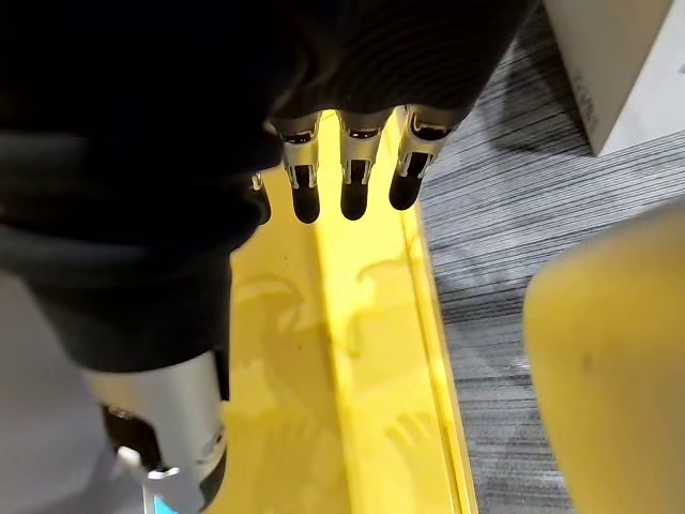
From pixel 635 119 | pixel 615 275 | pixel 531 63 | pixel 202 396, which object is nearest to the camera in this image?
pixel 202 396

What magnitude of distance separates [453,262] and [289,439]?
1.253 ft

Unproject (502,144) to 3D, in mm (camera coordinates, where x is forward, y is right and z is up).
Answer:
(523, 276, 210)

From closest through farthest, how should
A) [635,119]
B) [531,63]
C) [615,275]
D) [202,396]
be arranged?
[202,396] → [615,275] → [635,119] → [531,63]

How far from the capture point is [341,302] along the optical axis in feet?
1.427

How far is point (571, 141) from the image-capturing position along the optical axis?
475 millimetres

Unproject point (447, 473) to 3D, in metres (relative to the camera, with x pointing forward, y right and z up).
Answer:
(0.360, 0.128, -0.227)

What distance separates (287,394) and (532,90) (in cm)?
58.8

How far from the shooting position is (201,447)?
6.8 centimetres

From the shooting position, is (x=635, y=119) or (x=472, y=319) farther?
(x=472, y=319)

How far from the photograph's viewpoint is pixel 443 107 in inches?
3.21

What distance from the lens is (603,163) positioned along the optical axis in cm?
45.4

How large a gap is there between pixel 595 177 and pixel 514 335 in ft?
0.856

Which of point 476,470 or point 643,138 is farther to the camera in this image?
point 476,470

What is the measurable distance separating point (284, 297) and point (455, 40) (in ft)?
1.313

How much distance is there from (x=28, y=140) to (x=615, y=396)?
0.192 metres

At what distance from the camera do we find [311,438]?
0.402 m

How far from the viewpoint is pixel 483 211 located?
1.761 feet

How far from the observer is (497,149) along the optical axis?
52.6 cm

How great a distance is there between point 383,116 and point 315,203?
6.8 centimetres

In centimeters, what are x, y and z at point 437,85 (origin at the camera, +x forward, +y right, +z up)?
(7.2, 2.3, 4.3)

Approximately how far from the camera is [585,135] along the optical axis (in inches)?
18.32

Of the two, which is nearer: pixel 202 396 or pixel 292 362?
pixel 202 396
